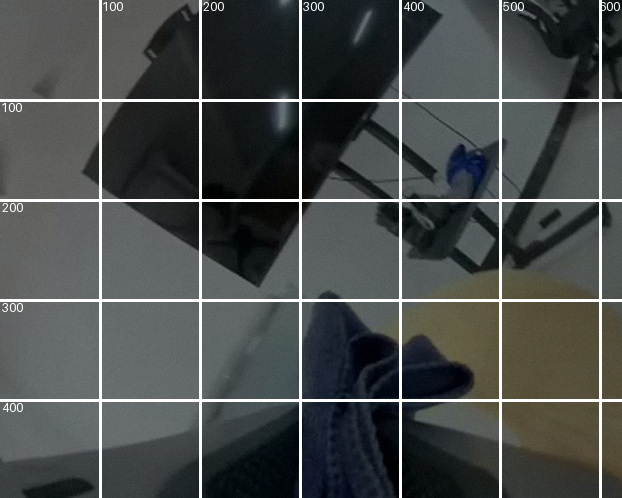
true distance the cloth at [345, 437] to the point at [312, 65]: 92.7 centimetres.
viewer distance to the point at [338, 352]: 10.1 centimetres.
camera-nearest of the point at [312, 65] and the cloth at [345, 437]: The cloth at [345, 437].
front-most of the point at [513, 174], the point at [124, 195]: The point at [124, 195].
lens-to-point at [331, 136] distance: 75.9 centimetres.
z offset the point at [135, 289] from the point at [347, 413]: 111.1 centimetres.
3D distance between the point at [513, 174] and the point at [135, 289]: 205.3 centimetres.
